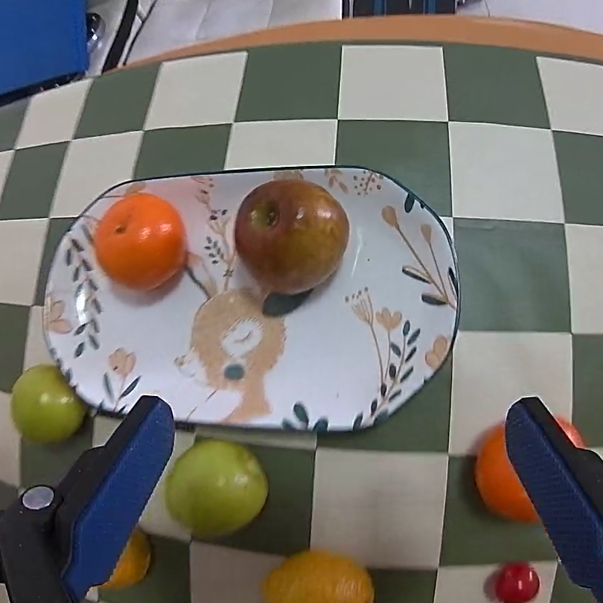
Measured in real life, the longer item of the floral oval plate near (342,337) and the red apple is the floral oval plate.
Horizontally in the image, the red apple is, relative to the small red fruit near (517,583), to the left.
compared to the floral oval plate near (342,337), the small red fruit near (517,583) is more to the right in this shot.
